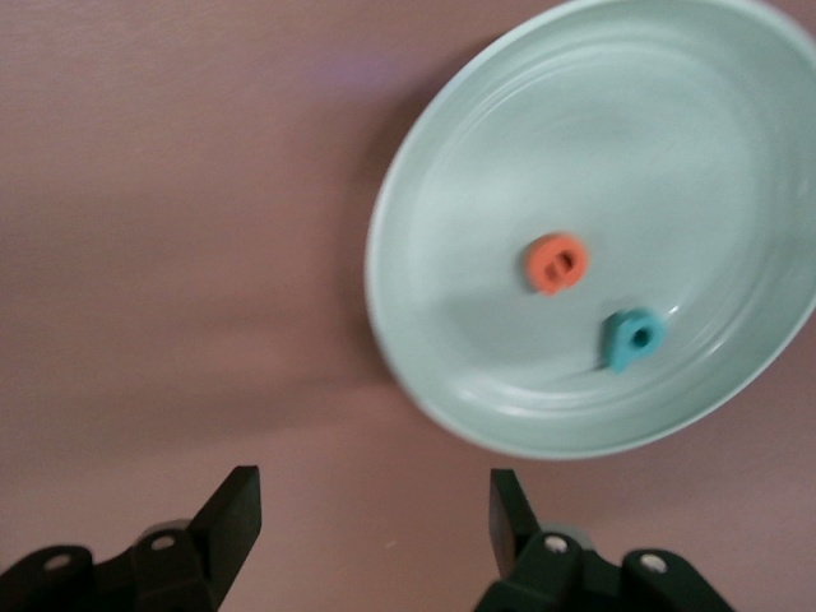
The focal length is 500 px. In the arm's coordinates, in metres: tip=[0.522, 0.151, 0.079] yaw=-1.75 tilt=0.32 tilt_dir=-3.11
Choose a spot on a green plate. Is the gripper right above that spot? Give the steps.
Green plate: at (435, 217)
Going straight down, the gripper lands at: (375, 358)
Gap right in the image ≈ 0.028 m
Gap up in the image ≈ 0.072 m
Image right, in the arm's axes = (cos(yaw), sin(yaw)) = (cos(-1.75), sin(-1.75)) = (-0.178, -0.984)
Image up, in the arm's axes = (-sin(yaw), cos(yaw)) = (0.984, -0.178)
Move = gap right × image right + gap up × image up = 0.028 × (-0.178, -0.984) + 0.072 × (0.984, -0.178) = (0.066, -0.040) m
Target = tip + move = (0.522, 0.151) + (0.066, -0.040) = (0.588, 0.111) m
Distance to move = √(0.066² + (-0.040)²) = 0.077 m
Lined up (within 0.02 m)? 0.077 ≥ 0.02, so no
